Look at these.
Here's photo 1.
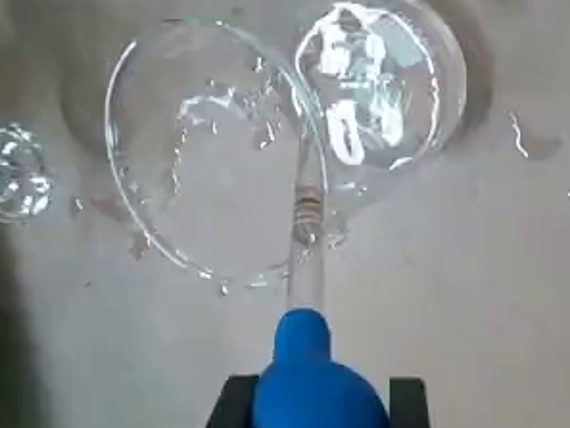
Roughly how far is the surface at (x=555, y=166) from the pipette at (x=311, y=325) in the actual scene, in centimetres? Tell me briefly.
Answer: My estimate is 17.8 centimetres.
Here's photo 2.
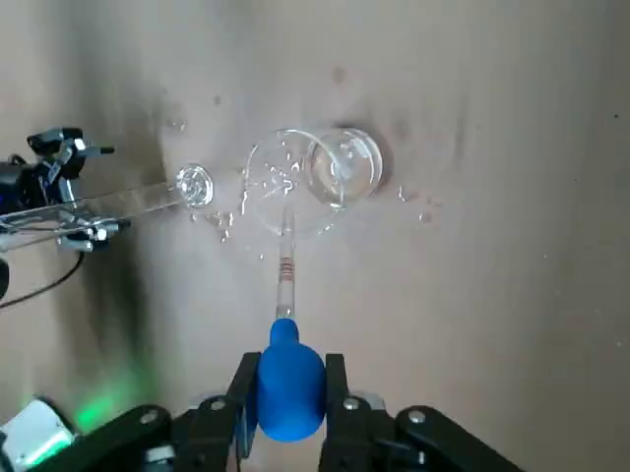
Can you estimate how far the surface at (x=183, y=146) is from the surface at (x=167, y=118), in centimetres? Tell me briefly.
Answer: 4.2 centimetres or so.
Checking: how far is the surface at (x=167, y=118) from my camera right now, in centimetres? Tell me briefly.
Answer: 50.5 centimetres from the camera.
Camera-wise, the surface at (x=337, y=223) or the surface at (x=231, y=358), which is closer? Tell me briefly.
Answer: Looks like the surface at (x=337, y=223).
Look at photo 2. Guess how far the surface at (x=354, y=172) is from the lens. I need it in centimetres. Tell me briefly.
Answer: 34.6 centimetres from the camera.
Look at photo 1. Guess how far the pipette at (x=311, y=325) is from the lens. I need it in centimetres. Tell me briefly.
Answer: About 16.3 centimetres from the camera.
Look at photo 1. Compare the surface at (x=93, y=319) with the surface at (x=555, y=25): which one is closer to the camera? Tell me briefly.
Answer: The surface at (x=555, y=25) is closest.
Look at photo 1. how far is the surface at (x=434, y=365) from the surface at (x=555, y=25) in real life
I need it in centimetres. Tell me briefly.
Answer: Looks like 17.9 centimetres.
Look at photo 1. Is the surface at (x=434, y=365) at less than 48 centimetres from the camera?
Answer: Yes
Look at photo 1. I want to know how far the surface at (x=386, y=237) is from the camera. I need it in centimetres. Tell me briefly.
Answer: Close to 36.1 centimetres.
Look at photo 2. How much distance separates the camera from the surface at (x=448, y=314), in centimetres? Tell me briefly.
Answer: 41.6 centimetres from the camera.
